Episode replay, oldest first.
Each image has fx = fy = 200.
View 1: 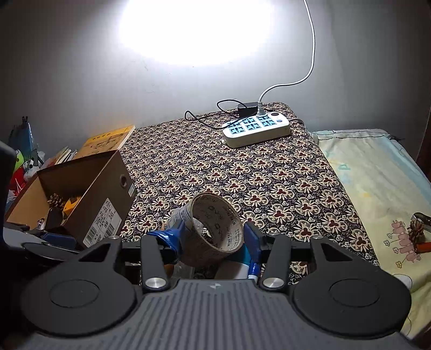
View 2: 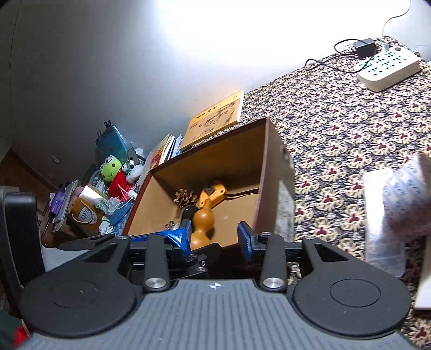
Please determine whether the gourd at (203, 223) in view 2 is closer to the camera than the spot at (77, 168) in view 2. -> yes
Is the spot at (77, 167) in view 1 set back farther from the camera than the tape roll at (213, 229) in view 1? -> yes
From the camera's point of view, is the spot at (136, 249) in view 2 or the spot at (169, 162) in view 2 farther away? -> the spot at (169, 162) in view 2
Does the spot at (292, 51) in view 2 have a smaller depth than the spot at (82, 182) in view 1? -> no
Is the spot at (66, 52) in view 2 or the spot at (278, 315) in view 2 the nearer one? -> the spot at (278, 315) in view 2
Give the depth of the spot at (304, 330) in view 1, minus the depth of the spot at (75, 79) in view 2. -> -69.8 cm
